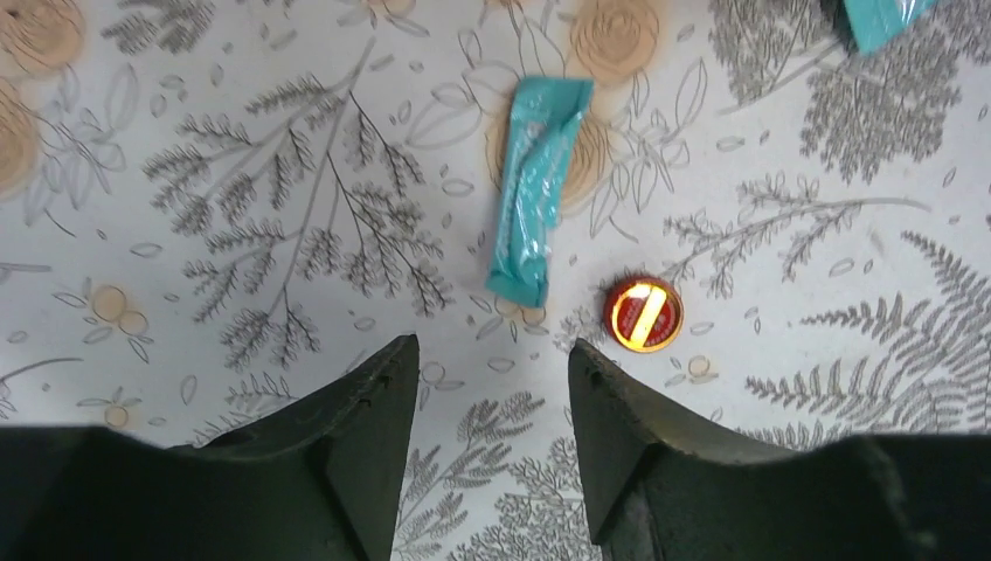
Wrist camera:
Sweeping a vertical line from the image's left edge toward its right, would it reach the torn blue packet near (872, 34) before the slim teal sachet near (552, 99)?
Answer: no
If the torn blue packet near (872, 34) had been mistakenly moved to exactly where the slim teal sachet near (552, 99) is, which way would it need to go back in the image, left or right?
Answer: right
